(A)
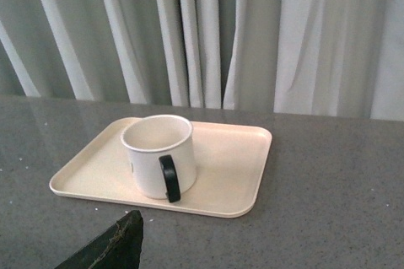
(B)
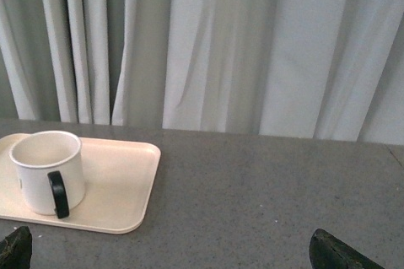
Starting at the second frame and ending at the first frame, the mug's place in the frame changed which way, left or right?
right
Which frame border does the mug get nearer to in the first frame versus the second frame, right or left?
right
